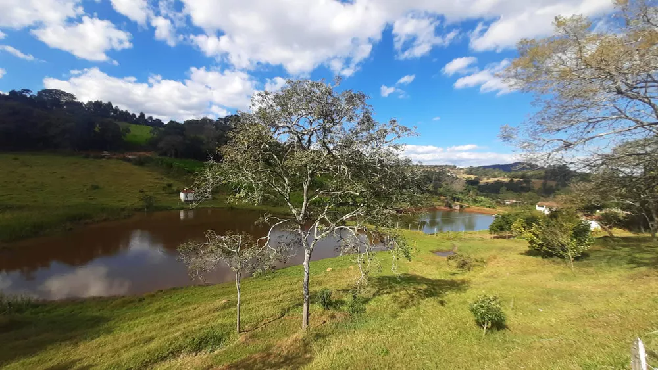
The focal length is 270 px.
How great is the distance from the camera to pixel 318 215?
11.7m

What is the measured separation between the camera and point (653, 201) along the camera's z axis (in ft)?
37.6

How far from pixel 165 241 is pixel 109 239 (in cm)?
553

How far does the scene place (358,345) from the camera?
854 cm

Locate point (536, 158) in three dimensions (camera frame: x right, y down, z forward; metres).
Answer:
(7.28, -0.95, 9.56)

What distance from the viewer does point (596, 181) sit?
36.9ft

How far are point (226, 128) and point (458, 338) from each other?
36.8m

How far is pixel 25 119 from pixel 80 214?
48800 mm

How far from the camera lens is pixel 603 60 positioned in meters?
7.68

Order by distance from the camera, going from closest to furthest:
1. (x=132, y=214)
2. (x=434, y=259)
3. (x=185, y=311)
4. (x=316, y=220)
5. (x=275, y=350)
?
(x=275, y=350)
(x=316, y=220)
(x=185, y=311)
(x=434, y=259)
(x=132, y=214)

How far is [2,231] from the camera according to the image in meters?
24.6

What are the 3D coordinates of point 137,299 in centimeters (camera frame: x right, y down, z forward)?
(-1083, 649, 1546)

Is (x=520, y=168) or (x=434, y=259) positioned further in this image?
(x=434, y=259)

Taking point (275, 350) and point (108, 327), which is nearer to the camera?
point (275, 350)

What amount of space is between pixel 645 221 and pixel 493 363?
34773 mm

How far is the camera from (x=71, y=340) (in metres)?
10.5

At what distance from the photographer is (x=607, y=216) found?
2650cm

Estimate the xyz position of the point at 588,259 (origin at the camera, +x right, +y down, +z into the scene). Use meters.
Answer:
(16.15, 4.62, 16.97)

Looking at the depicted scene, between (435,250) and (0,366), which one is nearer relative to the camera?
(0,366)

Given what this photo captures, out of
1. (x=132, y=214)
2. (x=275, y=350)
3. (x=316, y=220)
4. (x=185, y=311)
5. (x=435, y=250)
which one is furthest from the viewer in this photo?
(x=132, y=214)

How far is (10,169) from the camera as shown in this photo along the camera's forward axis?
46.6 metres

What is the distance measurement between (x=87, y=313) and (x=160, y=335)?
678cm

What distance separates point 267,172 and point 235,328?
6168 millimetres
